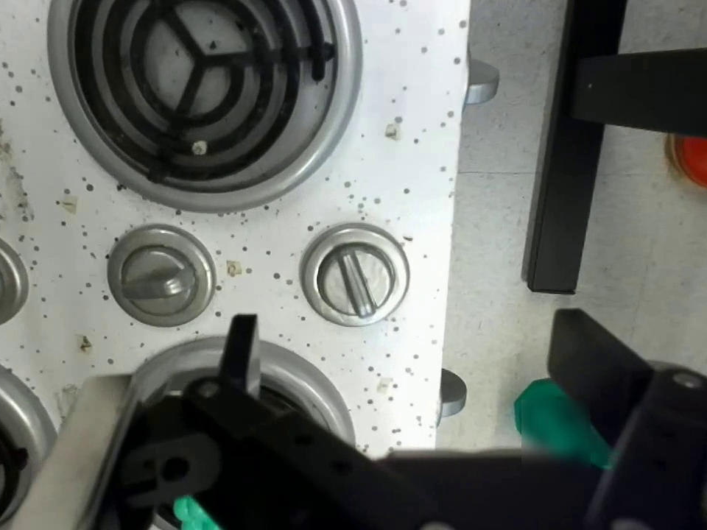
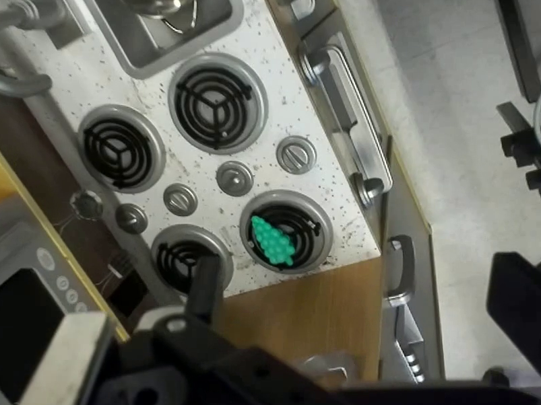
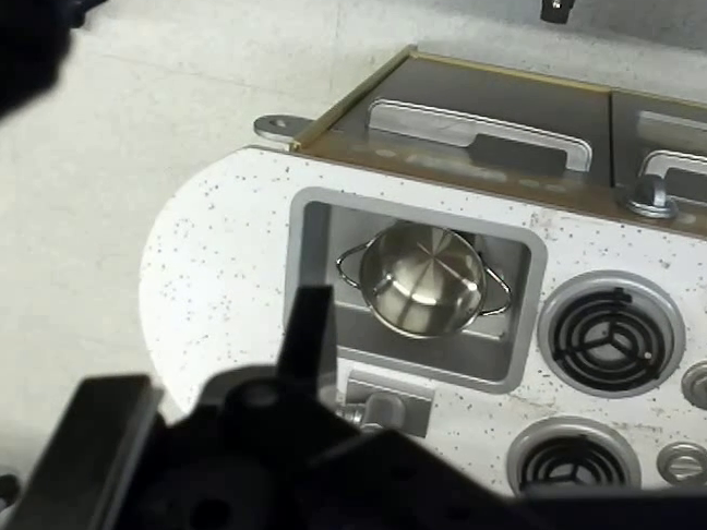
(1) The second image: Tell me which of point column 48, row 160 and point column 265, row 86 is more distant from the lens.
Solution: point column 48, row 160
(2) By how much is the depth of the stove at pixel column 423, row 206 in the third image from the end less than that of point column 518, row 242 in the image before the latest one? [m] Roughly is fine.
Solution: 0.98 m
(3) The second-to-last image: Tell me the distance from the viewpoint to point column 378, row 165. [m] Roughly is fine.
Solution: 0.76 m
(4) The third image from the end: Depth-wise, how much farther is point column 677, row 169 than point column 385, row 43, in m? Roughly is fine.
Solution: 0.61 m
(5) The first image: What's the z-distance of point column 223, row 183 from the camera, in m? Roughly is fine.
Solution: 0.25 m
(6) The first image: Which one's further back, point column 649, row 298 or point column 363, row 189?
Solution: point column 649, row 298
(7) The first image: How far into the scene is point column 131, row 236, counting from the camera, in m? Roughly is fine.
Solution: 0.25 m
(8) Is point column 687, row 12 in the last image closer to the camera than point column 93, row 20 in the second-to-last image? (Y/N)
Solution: N
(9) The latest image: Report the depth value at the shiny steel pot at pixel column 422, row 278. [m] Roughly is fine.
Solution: 0.82 m
